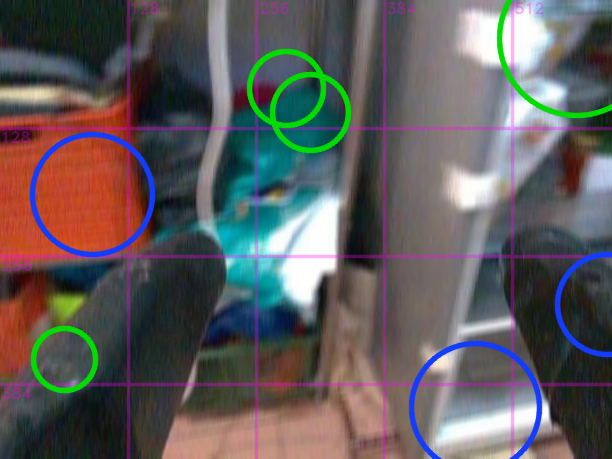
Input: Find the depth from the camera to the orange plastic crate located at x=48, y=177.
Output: 22.3 inches
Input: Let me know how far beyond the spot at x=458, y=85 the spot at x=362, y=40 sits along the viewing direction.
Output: 3.5 inches
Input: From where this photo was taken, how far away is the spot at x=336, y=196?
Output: 27.7 inches
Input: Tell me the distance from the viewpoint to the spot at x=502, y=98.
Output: 16.1 inches
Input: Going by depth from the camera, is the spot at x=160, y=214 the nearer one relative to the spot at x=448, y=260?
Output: no
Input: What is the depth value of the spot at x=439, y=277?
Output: 22.7 inches
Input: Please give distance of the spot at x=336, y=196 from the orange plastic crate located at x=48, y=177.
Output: 15.0 inches
